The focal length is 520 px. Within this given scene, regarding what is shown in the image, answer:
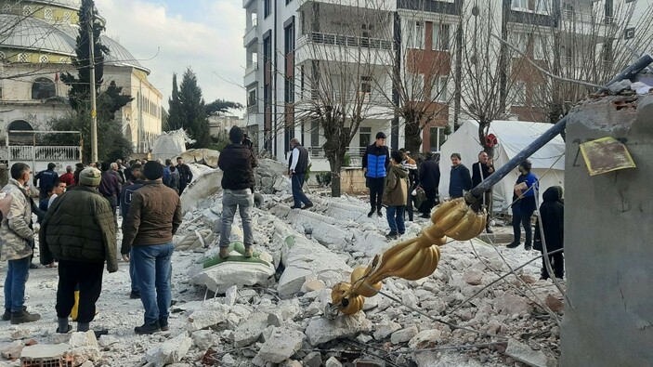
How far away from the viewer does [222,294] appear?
673 centimetres

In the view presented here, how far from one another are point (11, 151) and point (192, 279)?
22.4 metres

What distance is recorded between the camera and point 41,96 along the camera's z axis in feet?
132

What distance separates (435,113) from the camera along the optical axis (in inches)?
607

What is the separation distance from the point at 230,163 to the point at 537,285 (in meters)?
4.08

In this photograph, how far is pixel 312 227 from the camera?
10.8 meters

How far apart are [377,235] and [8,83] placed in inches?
1422

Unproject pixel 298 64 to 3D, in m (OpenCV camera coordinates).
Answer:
(-1.10, -4.68, 20.41)

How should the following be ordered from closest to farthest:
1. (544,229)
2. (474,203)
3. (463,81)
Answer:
1. (474,203)
2. (544,229)
3. (463,81)

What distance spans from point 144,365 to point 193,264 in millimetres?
3811

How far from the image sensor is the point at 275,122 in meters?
18.4

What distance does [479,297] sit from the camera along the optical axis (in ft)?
15.9

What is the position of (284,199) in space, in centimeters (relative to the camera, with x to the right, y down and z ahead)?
(-114, 43, 1414)

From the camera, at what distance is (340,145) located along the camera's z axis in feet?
51.4

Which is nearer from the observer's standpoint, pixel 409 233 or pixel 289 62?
pixel 409 233

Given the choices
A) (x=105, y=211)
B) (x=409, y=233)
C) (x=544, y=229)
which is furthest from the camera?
(x=409, y=233)

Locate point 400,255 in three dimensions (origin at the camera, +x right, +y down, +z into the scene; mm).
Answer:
(596, 574, 4160)

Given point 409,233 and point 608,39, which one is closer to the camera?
point 409,233

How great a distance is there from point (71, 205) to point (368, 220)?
643 centimetres

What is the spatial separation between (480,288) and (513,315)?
0.83 m

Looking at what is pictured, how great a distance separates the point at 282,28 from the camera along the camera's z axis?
30.3 meters

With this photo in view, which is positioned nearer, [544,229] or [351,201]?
[544,229]

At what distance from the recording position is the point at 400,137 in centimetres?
2608
